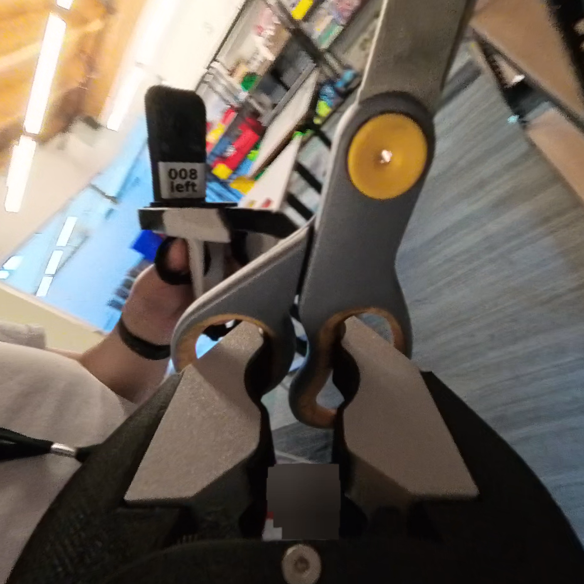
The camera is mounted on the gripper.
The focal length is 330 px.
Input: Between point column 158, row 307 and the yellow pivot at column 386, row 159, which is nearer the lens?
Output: yellow pivot at column 386, row 159
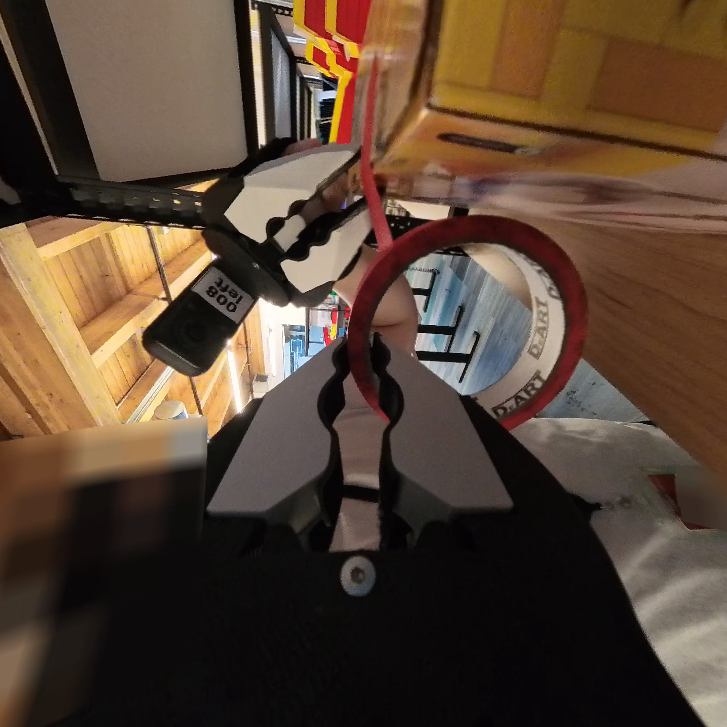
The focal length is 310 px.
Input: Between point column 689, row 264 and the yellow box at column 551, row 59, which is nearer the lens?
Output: yellow box at column 551, row 59
